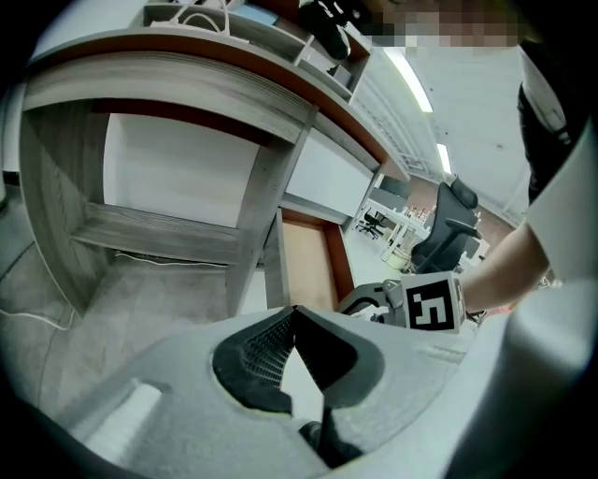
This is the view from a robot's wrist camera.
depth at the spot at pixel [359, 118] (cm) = 17
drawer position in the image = [304, 266]
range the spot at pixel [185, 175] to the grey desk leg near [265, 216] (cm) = 39
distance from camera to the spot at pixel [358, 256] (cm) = 185
